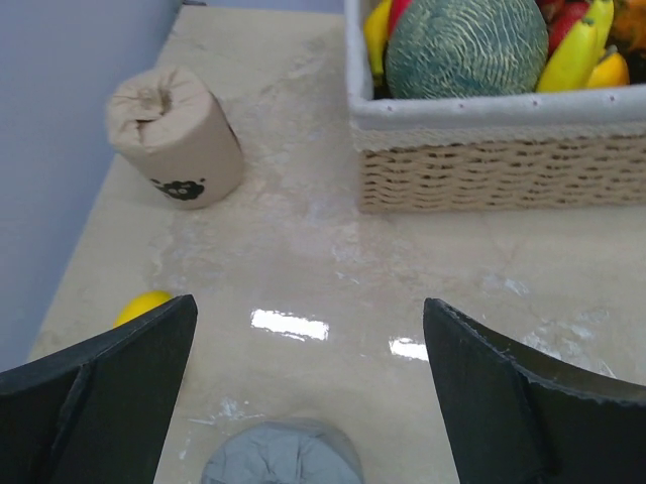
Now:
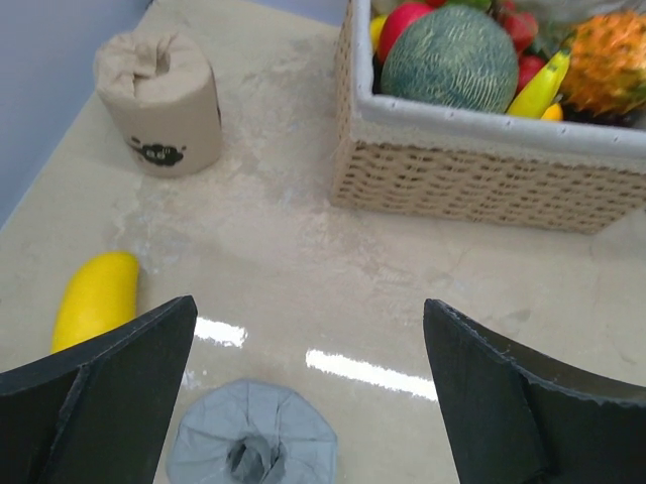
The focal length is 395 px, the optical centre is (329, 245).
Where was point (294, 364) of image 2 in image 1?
[334, 388]
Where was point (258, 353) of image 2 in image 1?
[297, 379]
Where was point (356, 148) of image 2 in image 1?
[367, 157]
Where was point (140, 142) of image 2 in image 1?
[160, 182]
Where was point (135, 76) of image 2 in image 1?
[140, 122]
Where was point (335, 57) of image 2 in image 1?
hidden
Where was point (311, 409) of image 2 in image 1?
[334, 454]
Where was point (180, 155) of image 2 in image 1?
[201, 187]
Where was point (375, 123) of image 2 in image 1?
[376, 130]
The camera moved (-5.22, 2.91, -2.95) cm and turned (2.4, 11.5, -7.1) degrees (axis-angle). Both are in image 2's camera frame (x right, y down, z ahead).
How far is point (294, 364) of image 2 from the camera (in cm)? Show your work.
In image 1: (334, 388)
Lens distortion: small
With the camera's turn undone = (334, 388) rotated by (-2.4, -11.5, 7.1) degrees = (234, 405)
Parallax in x = 234 − 294 = -60 px
Pixels from centre = 234 − 329 = -95 px
Depth = (focal length × move right − pixels from centre × move ahead) / parallax = (395 × (-5.22) − (-95) × (-2.95)) / (-60) = (-2061.9 − 280.25) / (-60) = -2342.15 / (-60) = 39.0 cm
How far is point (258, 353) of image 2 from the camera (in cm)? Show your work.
In image 1: (297, 379)
Lens distortion: small
With the camera's turn undone = (297, 379) rotated by (-2.4, -11.5, 7.1) degrees = (195, 393)
Parallax in x = 195 − 258 = -63 px
Pixels from centre = 195 − 329 = -134 px
Depth = (focal length × move right − pixels from centre × move ahead) / parallax = (395 × (-5.22) − (-134) × (-2.95)) / (-63) = (-2061.9 − 395.3) / (-63) = -2457.2 / (-63) = 39.0 cm
